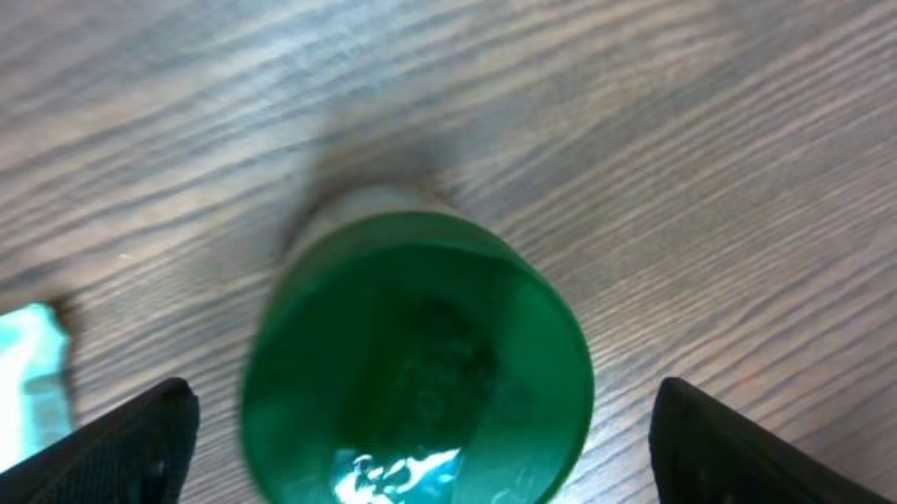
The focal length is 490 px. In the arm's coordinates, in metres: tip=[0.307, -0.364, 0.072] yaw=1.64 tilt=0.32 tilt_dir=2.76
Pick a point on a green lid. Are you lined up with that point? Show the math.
Green lid: pixel (419, 384)
Spot straight below the gripper: (411, 407)
Gap right in the image ≈ 0.000 m
Gap up in the image ≈ 0.009 m
Image right, in the arm's axes = (cos(yaw), sin(yaw)) = (cos(1.64), sin(1.64)) = (-0.069, 0.998)
Image up, in the arm's axes = (-sin(yaw), cos(yaw)) = (-0.998, -0.069)
Move = gap right × image right + gap up × image up = 0.000 × (-0.069, 0.998) + 0.009 × (-0.998, -0.069) = (-0.009, -0.001) m
New position = tip + move = (0.307, -0.364) + (-0.009, -0.001) = (0.298, -0.365) m
Distance to move = √((-0.009)² + (-0.001)²) = 0.009 m
Lined up (within 0.02 m)? 0.009 < 0.02, so yes
